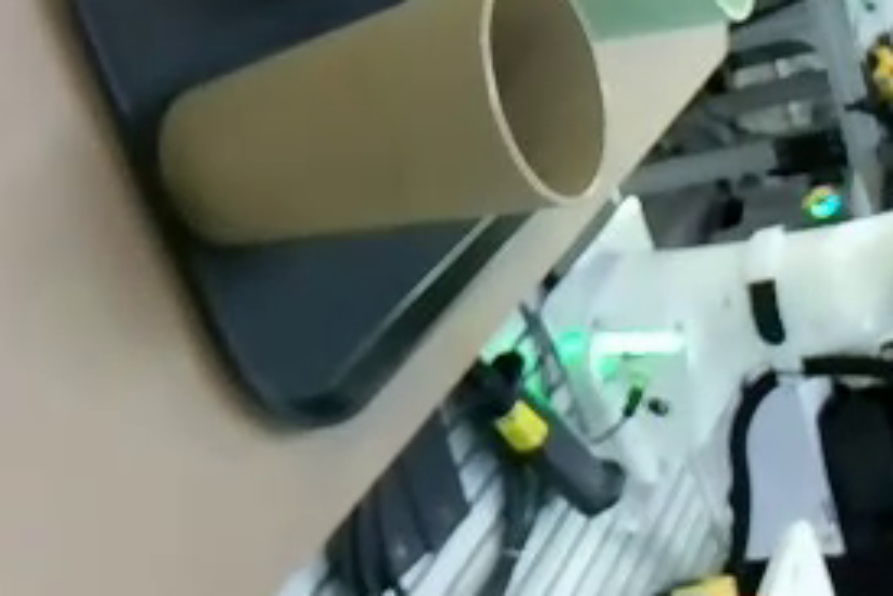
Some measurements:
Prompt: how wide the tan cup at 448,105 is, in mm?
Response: 71

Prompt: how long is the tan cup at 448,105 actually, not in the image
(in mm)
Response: 163

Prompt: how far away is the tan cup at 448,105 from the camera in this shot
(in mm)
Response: 356

